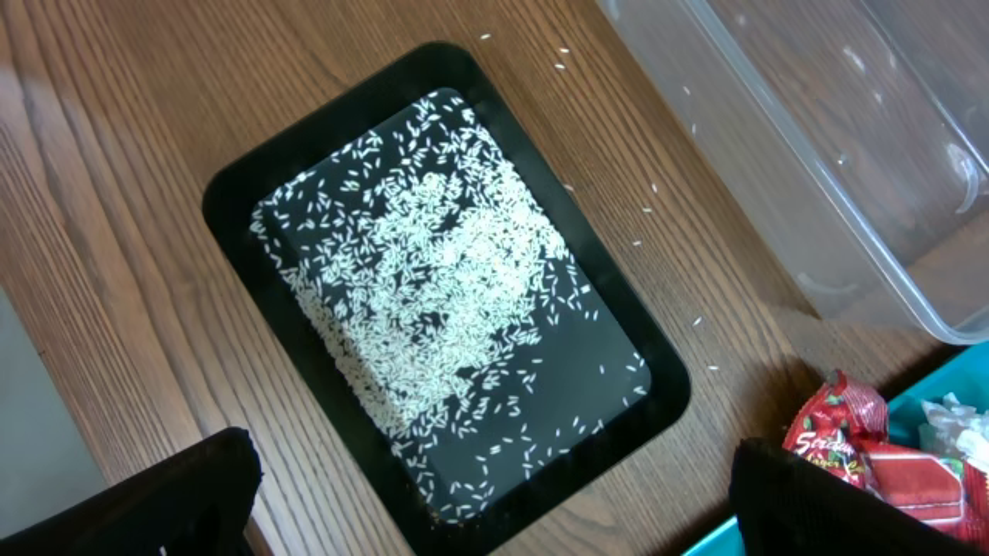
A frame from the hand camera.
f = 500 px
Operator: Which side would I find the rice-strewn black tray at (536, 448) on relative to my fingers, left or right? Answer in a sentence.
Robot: In the photo, the rice-strewn black tray at (536, 448) is found to the right of the gripper.
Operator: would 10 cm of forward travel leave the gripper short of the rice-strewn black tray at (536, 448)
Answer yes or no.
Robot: Yes
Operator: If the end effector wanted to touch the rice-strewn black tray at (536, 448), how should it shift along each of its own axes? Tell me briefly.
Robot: It's 2.6 cm right, 16.5 cm down and 16.8 cm forward.
